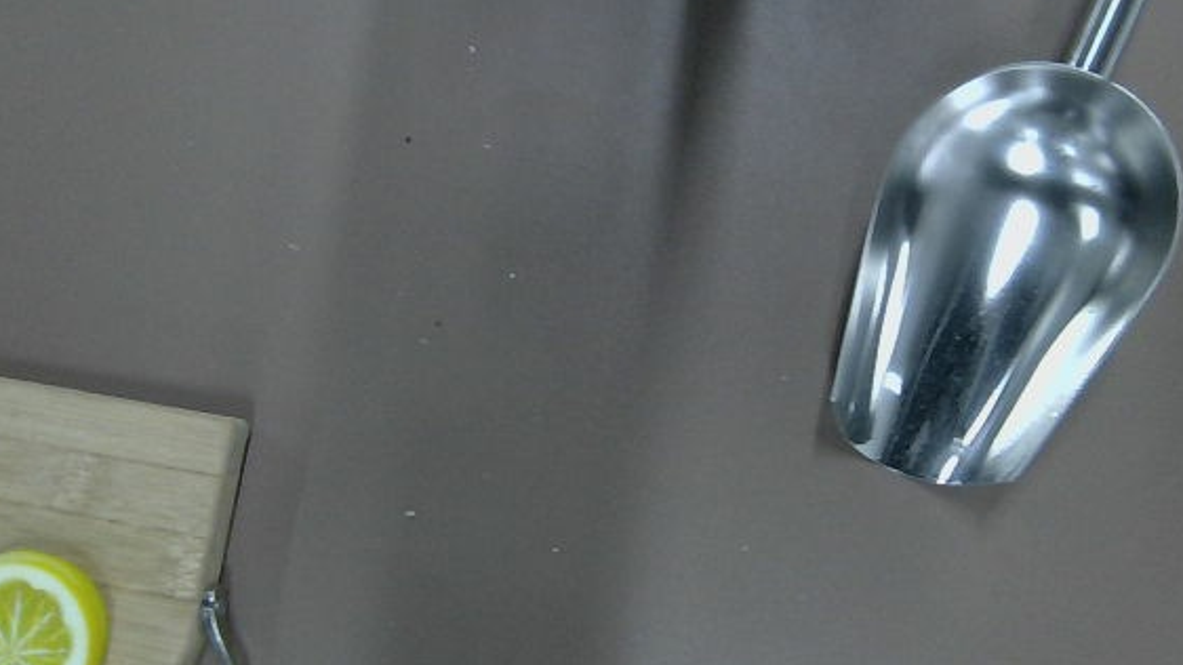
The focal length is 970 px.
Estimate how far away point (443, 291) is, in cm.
37.2
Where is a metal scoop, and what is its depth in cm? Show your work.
Position in the image: (1009, 274)
Edges: (963, 85), (1177, 234)
Apparent span = sqrt((1177 - 963)**2 + (234 - 85)**2) = 261 px
Physical span ~ 8.7 cm
Depth = focal length * physical span / apparent span = 970 * 8.7 / 261 = 32.3 cm
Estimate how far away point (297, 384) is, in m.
0.370
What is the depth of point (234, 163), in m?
0.381
